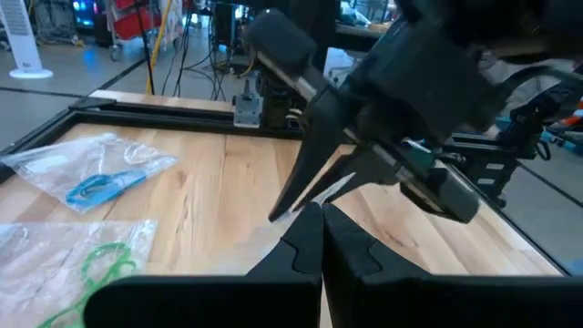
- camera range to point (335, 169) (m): 0.197
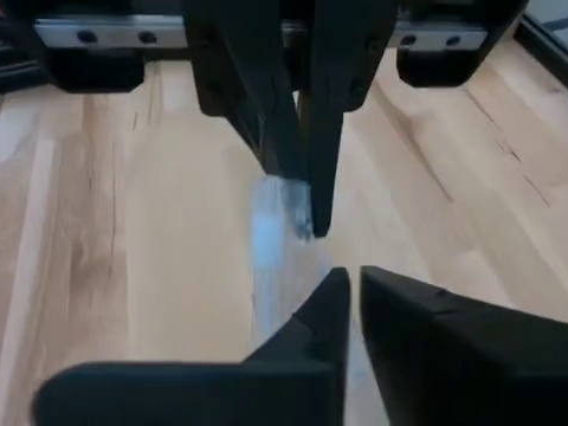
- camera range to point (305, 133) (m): 0.123
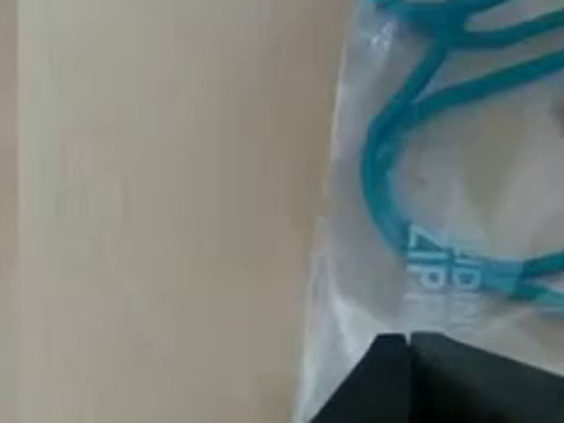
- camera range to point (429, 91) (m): 0.133
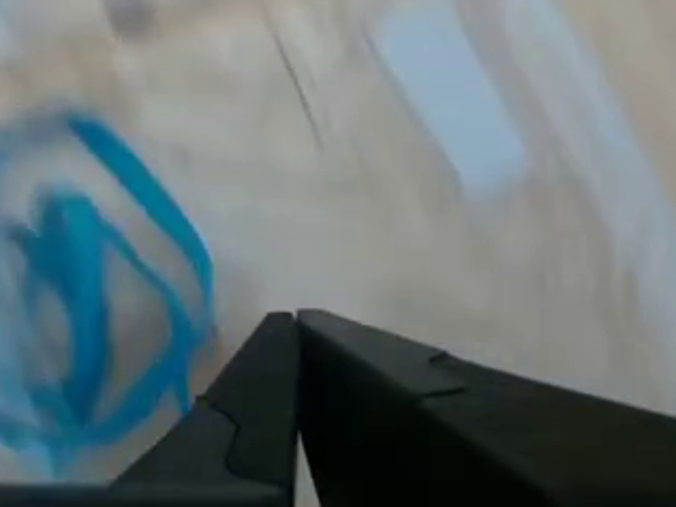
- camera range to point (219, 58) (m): 0.139
